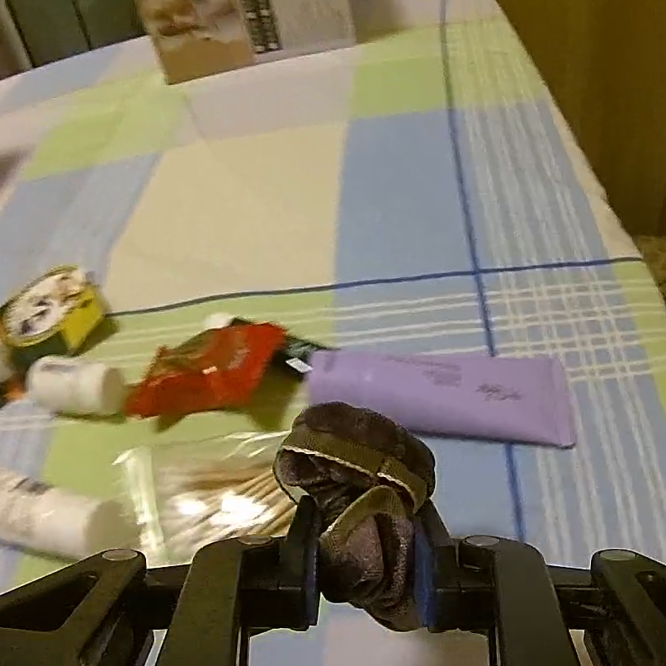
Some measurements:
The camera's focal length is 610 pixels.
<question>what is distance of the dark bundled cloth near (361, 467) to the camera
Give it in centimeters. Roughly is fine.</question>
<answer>The estimated depth of the dark bundled cloth near (361, 467) from the camera is 12 cm.</answer>
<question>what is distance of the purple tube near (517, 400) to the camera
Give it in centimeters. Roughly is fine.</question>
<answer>The estimated depth of the purple tube near (517, 400) from the camera is 24 cm.</answer>
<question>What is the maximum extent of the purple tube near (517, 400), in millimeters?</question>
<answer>The maximum extent of the purple tube near (517, 400) is roughly 109 mm.</answer>
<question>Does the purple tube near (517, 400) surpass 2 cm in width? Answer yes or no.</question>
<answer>yes</answer>
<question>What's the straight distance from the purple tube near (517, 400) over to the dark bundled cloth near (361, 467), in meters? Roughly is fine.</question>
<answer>The purple tube near (517, 400) and the dark bundled cloth near (361, 467) are 0.14 m apart.</answer>
